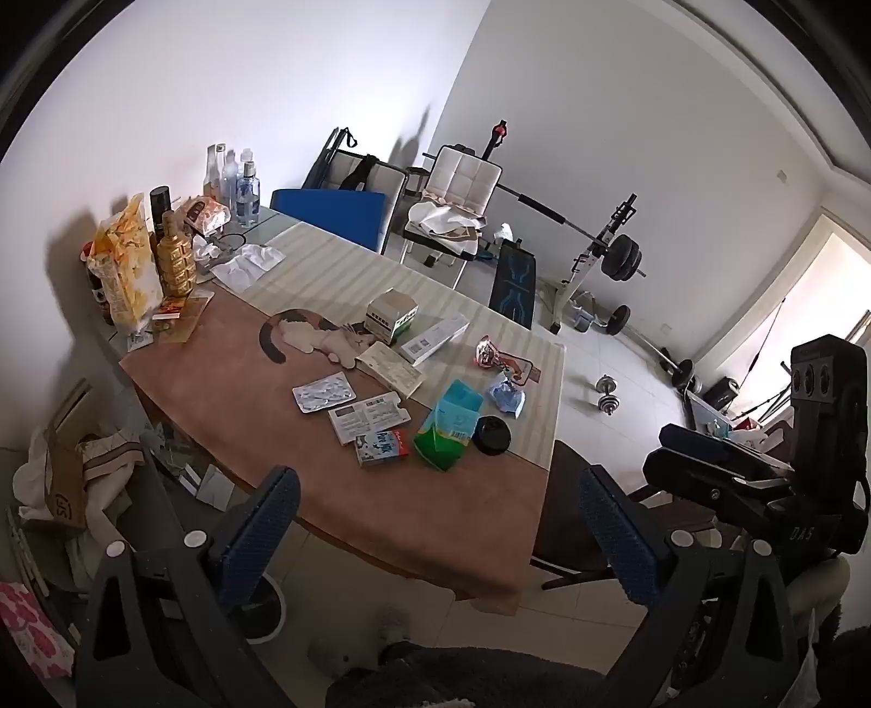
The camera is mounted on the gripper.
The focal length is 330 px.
Prompt: To grab the gold bottle at (176, 256) from the side while staying clear of the black lid at (491, 434), approach from its right or left side, camera's view?
Response: Left

Prompt: If this photo were mirrored left to right, would the gold bottle at (176, 256) end up on the right half?
Response: Yes

